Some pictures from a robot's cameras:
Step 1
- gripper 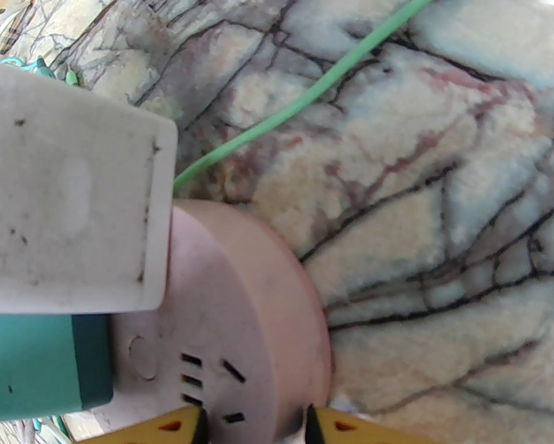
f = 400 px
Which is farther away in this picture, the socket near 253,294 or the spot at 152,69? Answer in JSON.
{"result": "spot at 152,69"}

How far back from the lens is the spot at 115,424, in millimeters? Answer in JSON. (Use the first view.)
{"result_mm": 117}

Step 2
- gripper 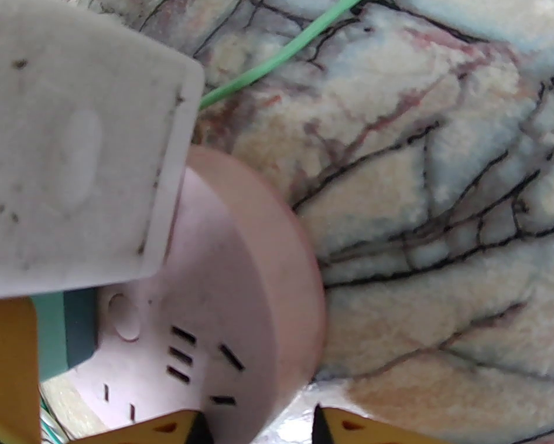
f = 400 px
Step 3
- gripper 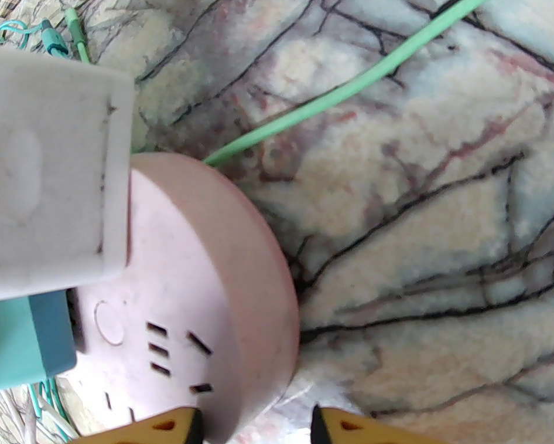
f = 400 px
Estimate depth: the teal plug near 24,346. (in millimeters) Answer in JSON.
{"result_mm": 92}

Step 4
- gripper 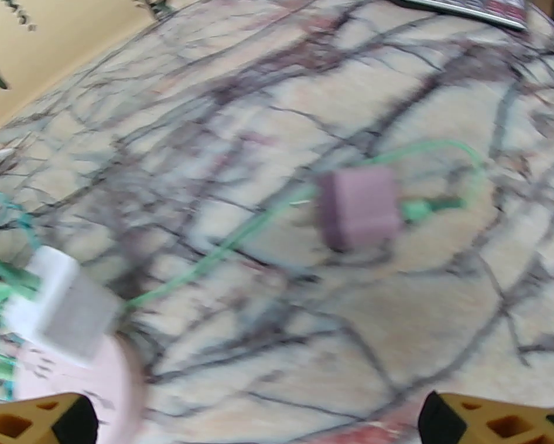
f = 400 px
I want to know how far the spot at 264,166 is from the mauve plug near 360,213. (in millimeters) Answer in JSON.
{"result_mm": 94}

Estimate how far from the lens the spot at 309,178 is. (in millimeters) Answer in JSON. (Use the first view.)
{"result_mm": 113}

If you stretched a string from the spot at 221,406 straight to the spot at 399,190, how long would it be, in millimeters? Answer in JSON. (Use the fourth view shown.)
{"result_mm": 170}

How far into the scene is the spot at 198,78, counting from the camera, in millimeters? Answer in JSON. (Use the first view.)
{"result_mm": 140}

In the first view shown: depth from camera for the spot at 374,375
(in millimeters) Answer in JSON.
{"result_mm": 101}

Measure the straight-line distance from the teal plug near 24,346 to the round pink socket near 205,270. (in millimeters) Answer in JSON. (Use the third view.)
{"result_mm": 64}

